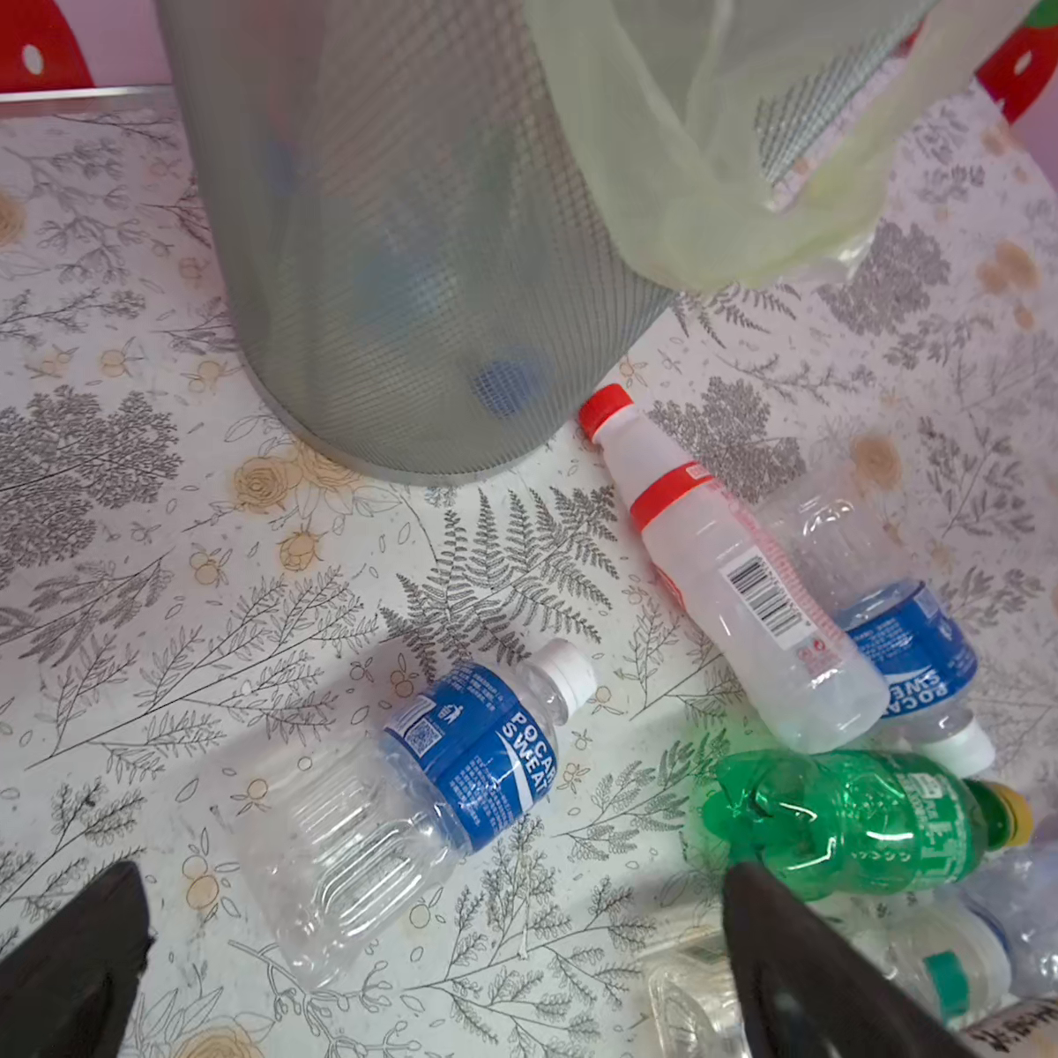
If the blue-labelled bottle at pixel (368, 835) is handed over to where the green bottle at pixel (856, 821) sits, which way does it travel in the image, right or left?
right

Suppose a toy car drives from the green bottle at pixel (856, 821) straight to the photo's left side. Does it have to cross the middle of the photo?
yes

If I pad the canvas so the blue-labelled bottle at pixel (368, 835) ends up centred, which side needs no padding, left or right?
right

